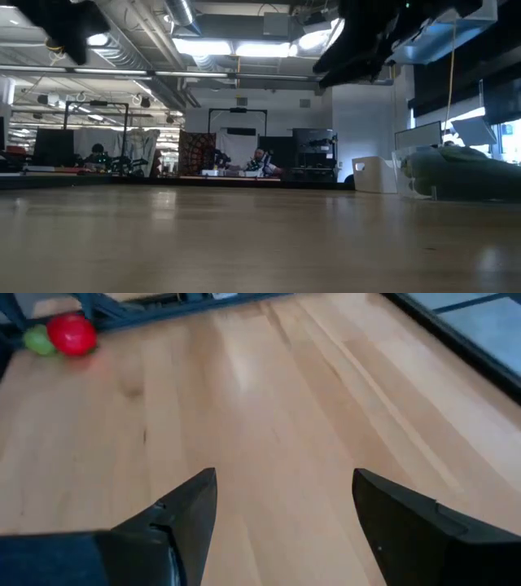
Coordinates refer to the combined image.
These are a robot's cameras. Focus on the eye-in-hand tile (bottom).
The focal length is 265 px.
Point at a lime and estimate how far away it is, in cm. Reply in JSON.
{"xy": [37, 339], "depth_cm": 45.3}
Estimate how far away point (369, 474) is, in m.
0.100
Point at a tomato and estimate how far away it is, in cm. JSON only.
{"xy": [72, 333], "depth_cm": 44.7}
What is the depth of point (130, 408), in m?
0.384
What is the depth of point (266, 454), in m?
0.324
